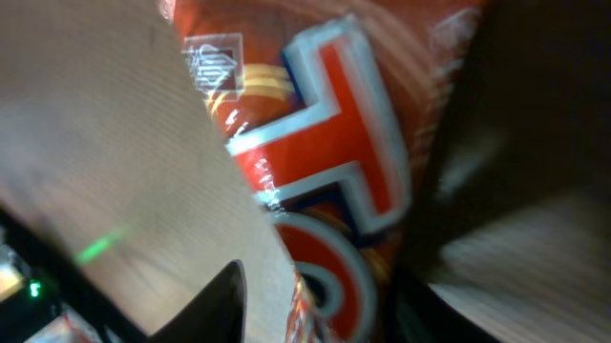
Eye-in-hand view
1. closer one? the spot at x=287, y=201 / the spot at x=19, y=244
The spot at x=287, y=201 sits closer.
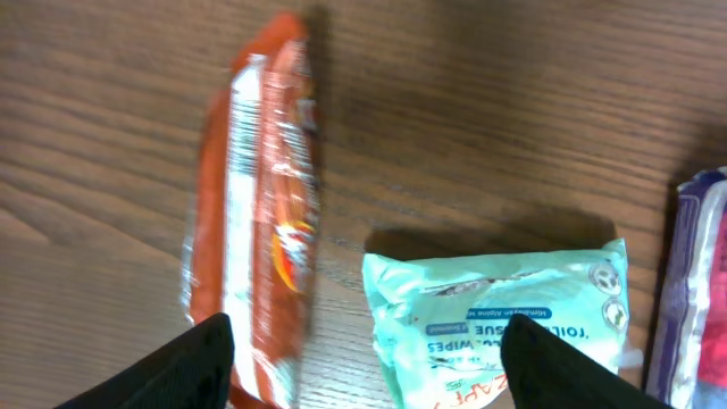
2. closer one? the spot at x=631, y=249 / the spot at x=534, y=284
The spot at x=534, y=284 sits closer.
